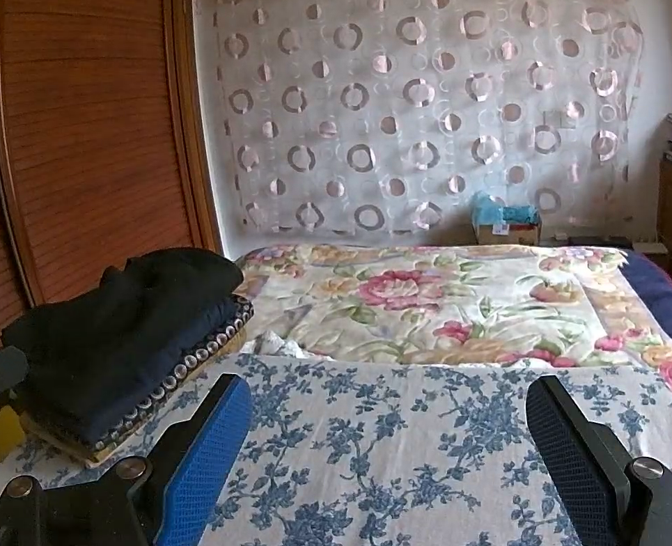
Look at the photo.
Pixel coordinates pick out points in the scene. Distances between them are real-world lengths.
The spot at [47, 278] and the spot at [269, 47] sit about 166.2 centimeters from each other.
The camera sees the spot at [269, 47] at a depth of 195.6 centimeters.
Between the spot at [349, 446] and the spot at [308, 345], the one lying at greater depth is the spot at [308, 345].
